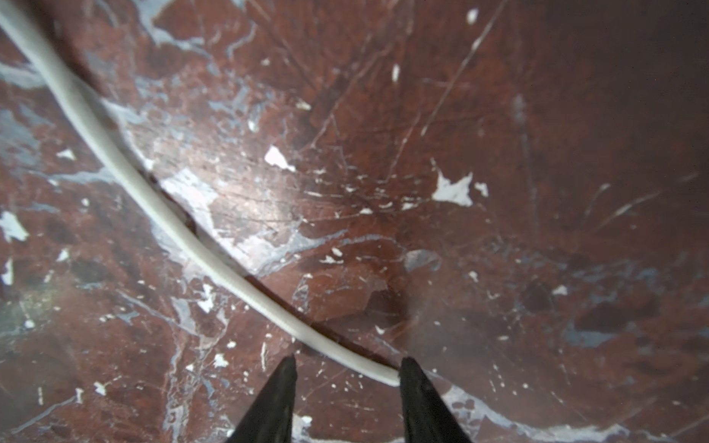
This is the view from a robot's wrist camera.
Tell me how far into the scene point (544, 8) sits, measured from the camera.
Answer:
5.6 cm
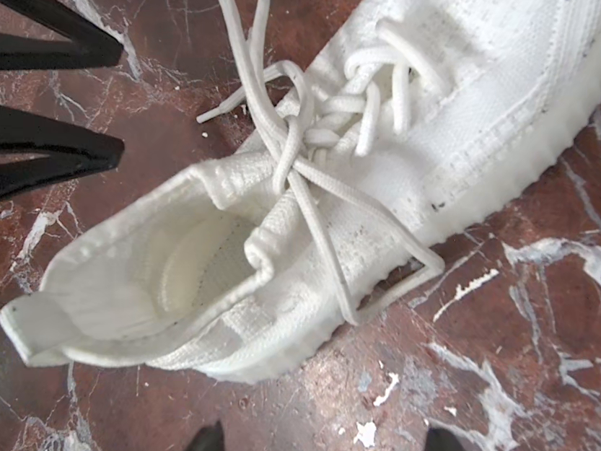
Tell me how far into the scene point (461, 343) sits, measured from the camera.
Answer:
19.7 cm
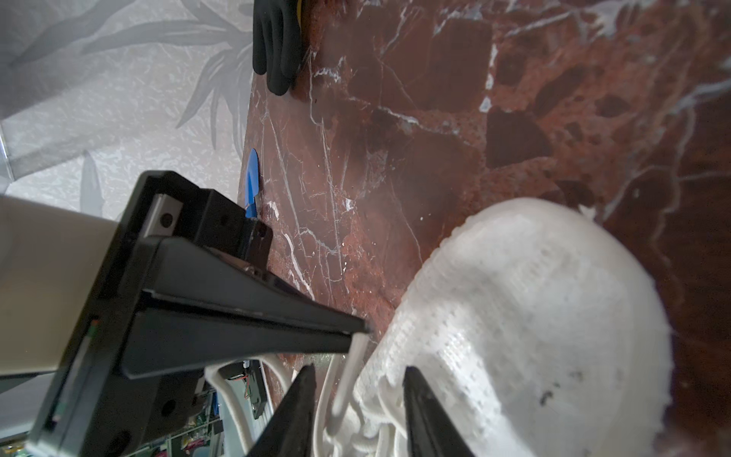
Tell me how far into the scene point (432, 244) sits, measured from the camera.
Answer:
14.7 cm
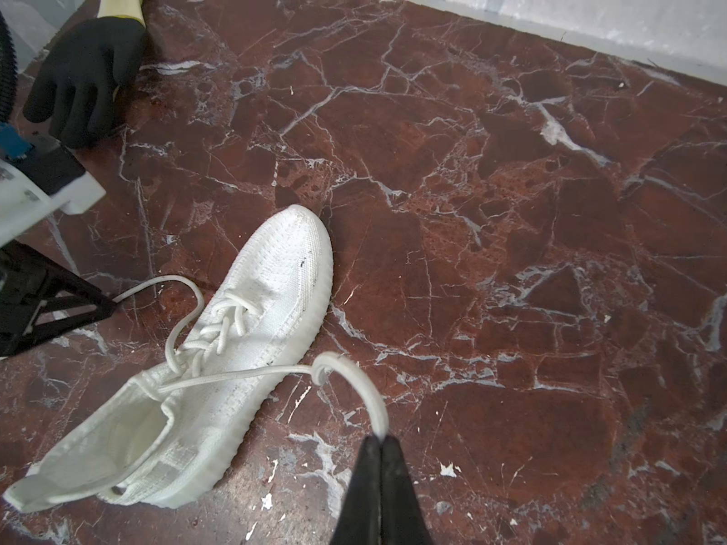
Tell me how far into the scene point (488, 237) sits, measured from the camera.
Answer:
26.9 cm
